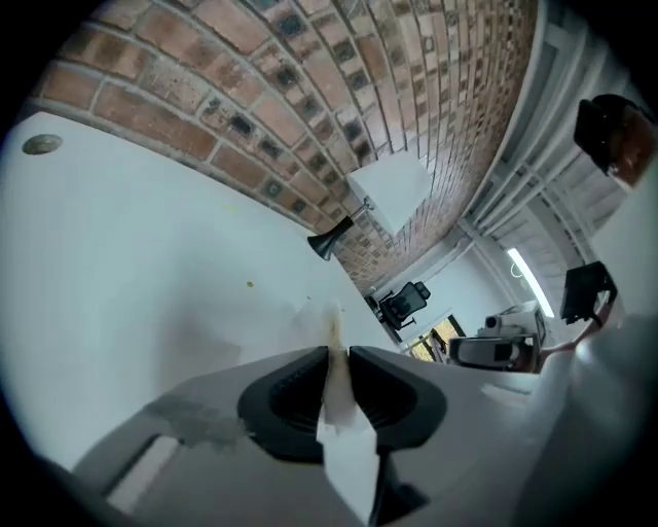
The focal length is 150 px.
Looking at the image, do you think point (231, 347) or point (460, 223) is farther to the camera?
point (460, 223)

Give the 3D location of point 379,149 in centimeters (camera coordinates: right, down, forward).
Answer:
(13.9, -36.2, 39.2)

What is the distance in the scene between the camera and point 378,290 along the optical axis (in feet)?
10.871

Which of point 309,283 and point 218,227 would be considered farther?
point 309,283

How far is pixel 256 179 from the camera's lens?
0.297m

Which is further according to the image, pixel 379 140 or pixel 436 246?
pixel 436 246

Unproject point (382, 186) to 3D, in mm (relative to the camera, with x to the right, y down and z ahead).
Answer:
(113, -190, 323)

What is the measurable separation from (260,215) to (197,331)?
0.274m

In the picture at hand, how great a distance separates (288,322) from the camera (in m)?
0.187

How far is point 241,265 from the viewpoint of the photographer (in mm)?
182

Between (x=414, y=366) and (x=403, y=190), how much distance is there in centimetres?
37.7

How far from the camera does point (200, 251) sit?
141mm

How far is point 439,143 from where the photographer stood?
46.7 centimetres

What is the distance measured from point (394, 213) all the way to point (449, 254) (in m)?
3.176

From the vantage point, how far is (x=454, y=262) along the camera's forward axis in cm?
264.3

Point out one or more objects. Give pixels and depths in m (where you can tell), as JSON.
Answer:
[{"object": "table", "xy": [135, 269]}, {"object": "tissue", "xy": [332, 325], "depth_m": 0.137}]

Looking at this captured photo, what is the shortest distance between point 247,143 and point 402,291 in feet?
9.178

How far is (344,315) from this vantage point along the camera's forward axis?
1.063 feet
